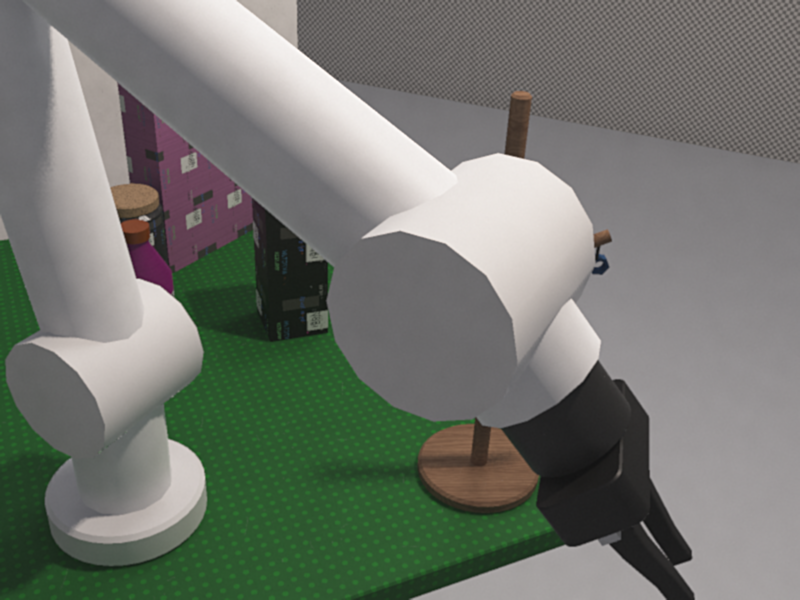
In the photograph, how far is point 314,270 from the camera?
1046 millimetres

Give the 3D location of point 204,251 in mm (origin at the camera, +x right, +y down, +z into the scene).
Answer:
(-271, -67, 1245)

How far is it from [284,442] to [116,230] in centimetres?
32.2

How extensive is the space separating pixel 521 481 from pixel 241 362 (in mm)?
361

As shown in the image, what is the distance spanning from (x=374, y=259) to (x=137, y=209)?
27.52 inches

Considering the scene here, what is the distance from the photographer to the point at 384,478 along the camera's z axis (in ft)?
2.90

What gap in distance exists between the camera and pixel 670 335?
2.81m

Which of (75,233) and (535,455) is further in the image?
(75,233)

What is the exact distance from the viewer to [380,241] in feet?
1.41

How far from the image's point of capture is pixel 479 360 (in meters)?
0.43

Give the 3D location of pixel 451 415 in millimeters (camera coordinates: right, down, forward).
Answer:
(26, 59, 458)

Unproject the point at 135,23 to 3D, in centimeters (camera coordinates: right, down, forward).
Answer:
(-14.6, -15.3, 49.6)

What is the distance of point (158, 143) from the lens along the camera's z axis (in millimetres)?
1107

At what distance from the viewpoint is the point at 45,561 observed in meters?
0.78

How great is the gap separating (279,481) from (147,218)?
15.27 inches

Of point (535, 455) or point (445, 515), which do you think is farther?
point (445, 515)

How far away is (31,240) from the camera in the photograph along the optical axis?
65.5 centimetres

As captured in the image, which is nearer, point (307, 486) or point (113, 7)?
point (113, 7)

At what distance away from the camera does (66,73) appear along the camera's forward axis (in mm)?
632

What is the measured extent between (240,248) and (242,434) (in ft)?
1.34

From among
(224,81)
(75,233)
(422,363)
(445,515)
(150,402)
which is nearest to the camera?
(422,363)

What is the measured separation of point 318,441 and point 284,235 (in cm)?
23.8

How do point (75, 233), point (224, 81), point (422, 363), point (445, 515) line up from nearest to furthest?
point (422, 363) < point (224, 81) < point (75, 233) < point (445, 515)
